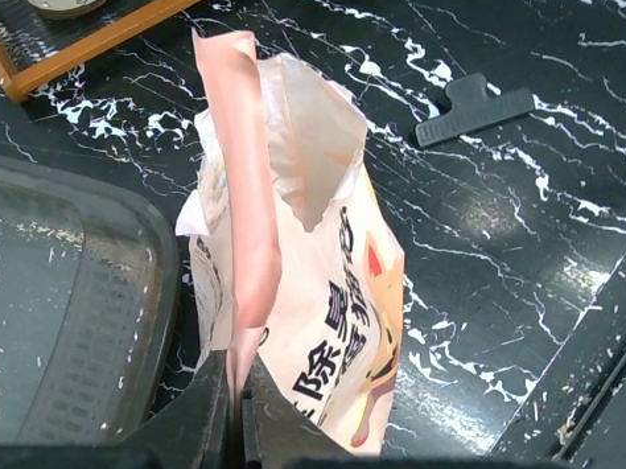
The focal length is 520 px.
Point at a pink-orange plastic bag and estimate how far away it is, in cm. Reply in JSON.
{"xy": [296, 252], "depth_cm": 18.4}
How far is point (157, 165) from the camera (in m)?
0.47
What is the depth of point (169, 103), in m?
0.48
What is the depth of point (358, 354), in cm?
23.6
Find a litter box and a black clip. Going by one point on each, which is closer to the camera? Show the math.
Litter box: at (87, 387), depth ≈ 33.5 cm
Black clip: at (474, 110), depth ≈ 42.5 cm
Comparison: 33.5 < 42.5
Answer: litter box
